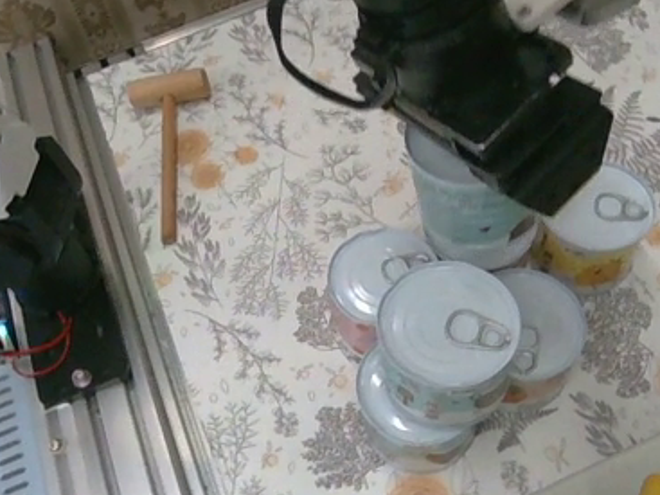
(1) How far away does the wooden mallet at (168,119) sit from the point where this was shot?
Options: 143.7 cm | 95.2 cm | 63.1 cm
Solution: 63.1 cm
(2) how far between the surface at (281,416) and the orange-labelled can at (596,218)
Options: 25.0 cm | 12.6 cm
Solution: 25.0 cm
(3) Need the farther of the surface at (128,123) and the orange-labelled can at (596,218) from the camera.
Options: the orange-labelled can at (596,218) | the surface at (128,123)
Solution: the surface at (128,123)
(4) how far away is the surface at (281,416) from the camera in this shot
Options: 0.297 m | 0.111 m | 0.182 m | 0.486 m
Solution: 0.486 m
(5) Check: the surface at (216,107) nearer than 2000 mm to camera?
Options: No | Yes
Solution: Yes
